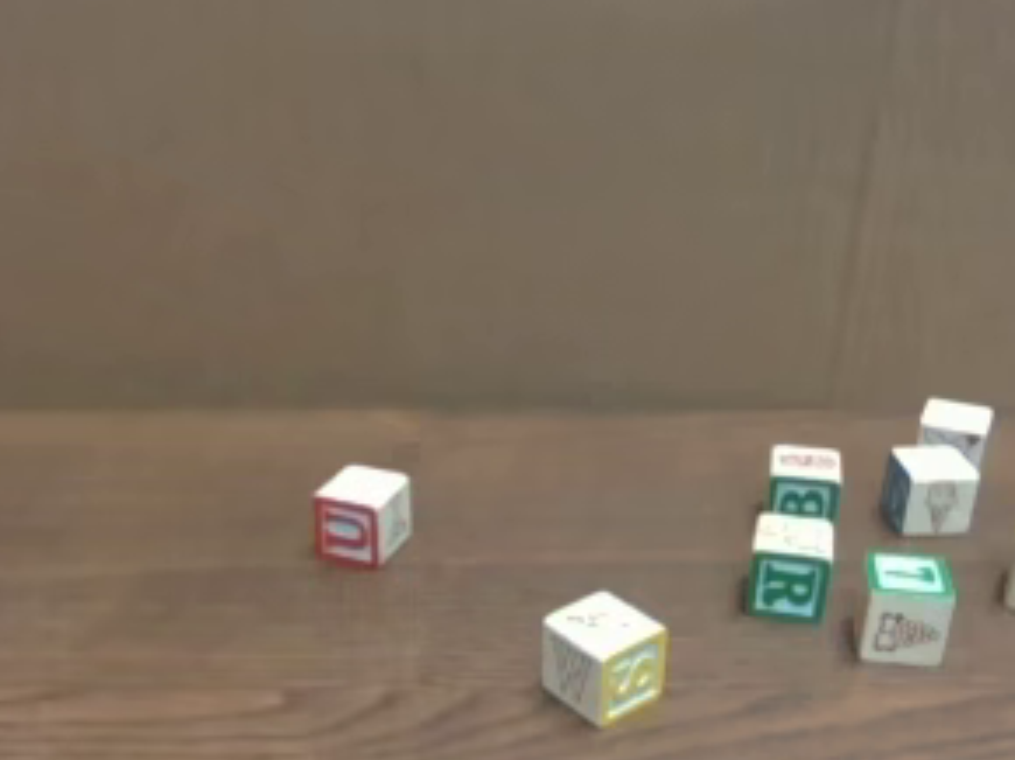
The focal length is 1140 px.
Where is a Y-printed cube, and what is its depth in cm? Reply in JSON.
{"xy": [607, 646], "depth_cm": 37.8}
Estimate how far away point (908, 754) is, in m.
0.38
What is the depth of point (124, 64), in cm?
56.4
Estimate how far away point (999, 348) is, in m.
0.62
